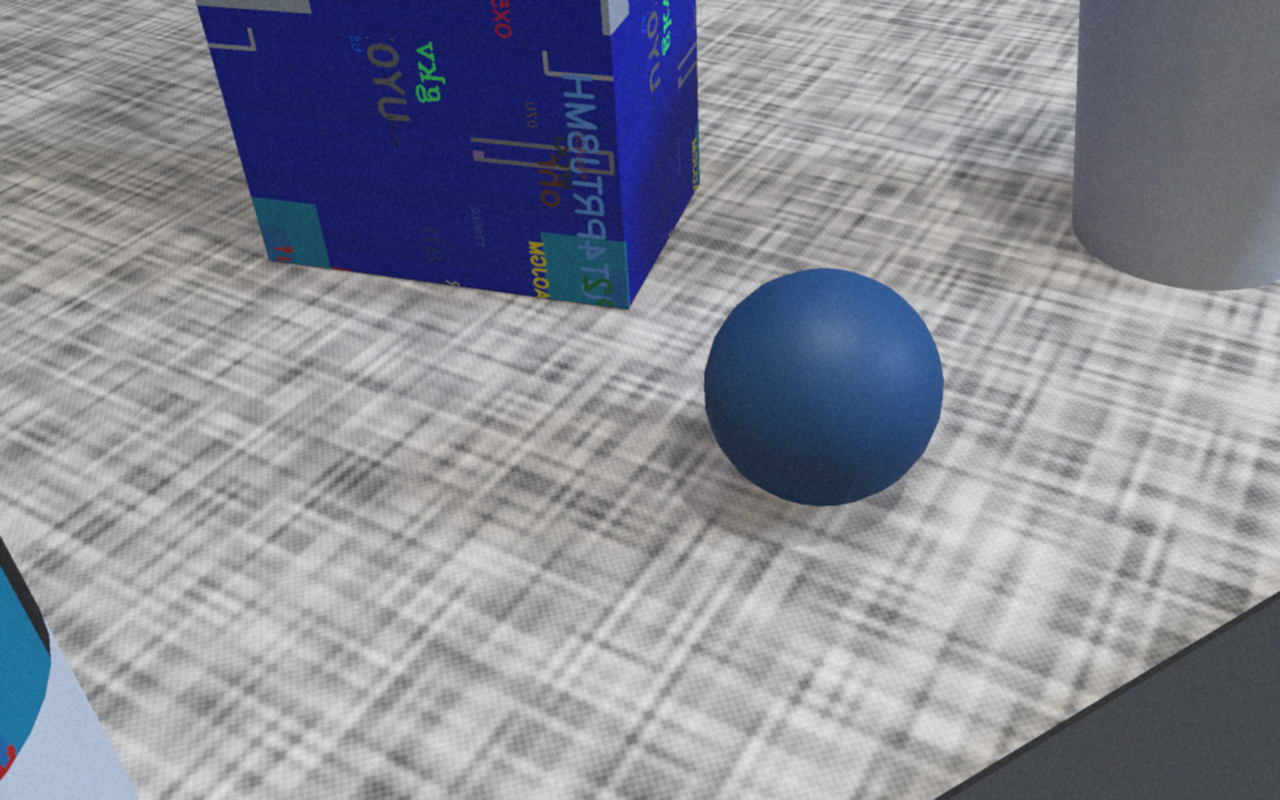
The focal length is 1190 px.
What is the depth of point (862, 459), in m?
0.199
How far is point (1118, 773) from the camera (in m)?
0.162
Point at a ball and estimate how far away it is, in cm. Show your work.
Pixel: (823, 387)
Edges: (710, 425), (937, 349)
Apparent span = √((937 − 710)² + (425 − 349)²) = 239 px
Physical span ≈ 4.1 cm
Depth = focal length × physical span ÷ apparent span = 1190 × 4.1 ÷ 239 = 20.4 cm
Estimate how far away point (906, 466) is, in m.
0.207
